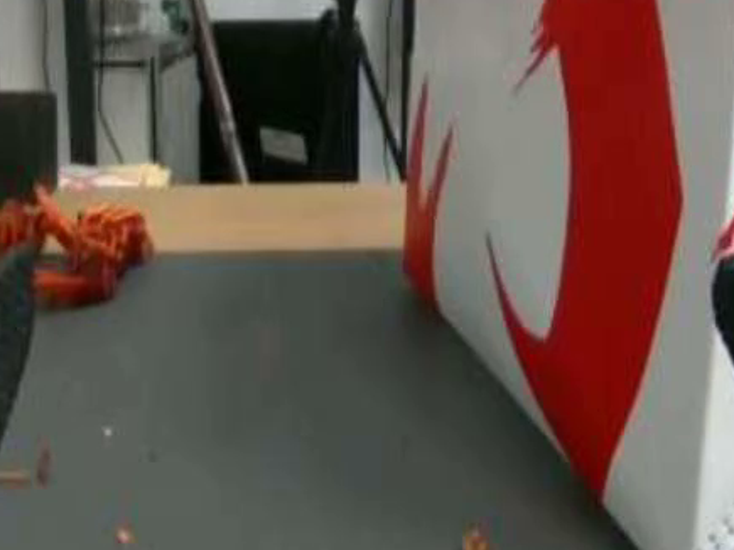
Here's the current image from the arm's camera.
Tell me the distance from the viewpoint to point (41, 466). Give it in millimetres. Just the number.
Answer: 303
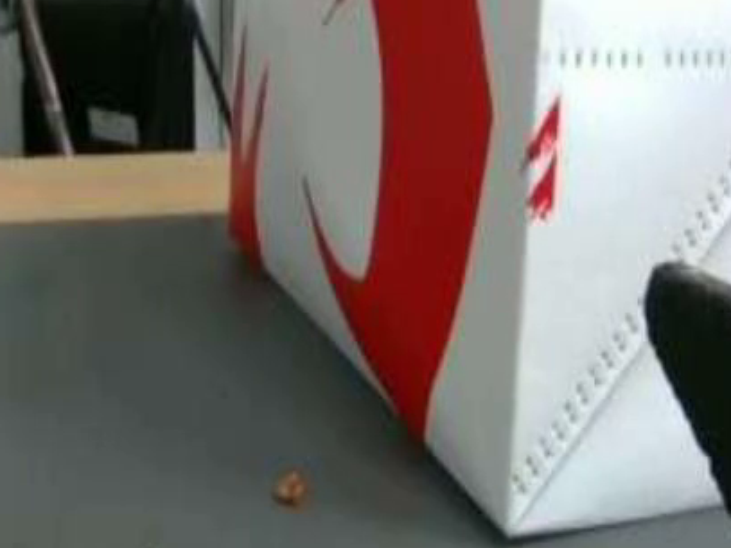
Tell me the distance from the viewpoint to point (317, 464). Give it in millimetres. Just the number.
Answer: 266
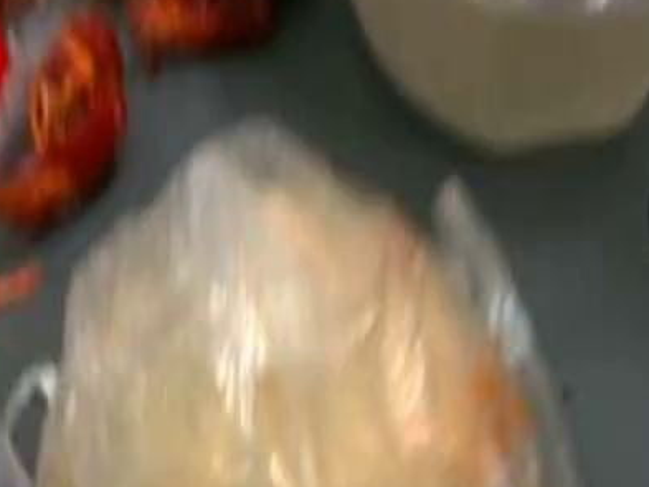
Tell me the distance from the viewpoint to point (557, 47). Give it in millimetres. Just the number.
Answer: 204
